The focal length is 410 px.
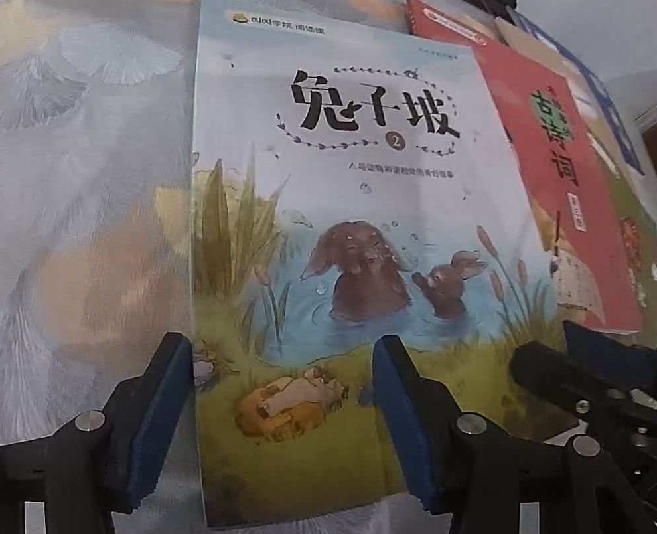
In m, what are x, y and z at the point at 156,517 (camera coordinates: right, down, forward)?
(-0.049, 0.077, 0.098)

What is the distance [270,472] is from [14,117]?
0.15 metres

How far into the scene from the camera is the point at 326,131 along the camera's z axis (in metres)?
0.17

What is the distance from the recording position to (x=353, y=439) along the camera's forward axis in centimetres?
13.1

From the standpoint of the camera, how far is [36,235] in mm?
106

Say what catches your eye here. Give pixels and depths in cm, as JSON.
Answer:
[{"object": "rabbit book", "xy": [351, 220], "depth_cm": 16.0}, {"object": "bench", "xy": [20, 194], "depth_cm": 10.6}]

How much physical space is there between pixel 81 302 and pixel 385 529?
0.13 metres

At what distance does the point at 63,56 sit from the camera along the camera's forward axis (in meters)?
0.13

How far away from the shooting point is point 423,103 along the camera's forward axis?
19.6cm

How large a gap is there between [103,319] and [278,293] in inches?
2.29

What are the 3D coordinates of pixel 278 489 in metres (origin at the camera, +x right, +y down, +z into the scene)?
(-0.014, 0.070, 0.115)

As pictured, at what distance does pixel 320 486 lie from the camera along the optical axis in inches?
4.75

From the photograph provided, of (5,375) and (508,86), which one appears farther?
(508,86)

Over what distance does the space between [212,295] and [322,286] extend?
0.129 feet

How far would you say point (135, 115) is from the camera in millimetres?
134

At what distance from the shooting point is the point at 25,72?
0.383 feet

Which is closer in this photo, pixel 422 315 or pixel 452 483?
pixel 452 483

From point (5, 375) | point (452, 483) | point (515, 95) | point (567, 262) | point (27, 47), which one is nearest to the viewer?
point (452, 483)
